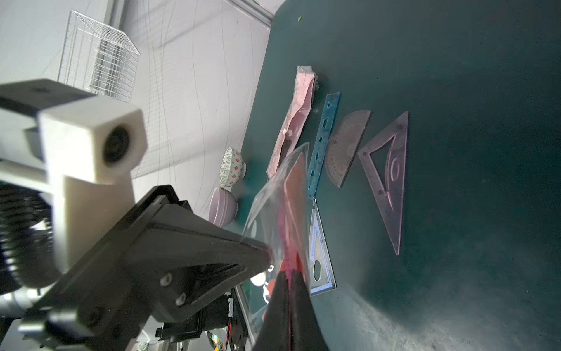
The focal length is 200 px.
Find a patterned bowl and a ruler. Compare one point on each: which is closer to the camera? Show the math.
Patterned bowl: at (232, 168), depth: about 55.8 cm
Ruler: at (332, 99), depth: about 31.2 cm
Compare the depths: 31.2 < 55.8
Closer: ruler
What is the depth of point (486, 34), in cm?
16.2
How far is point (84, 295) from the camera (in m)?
0.088
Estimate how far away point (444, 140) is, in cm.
17.2
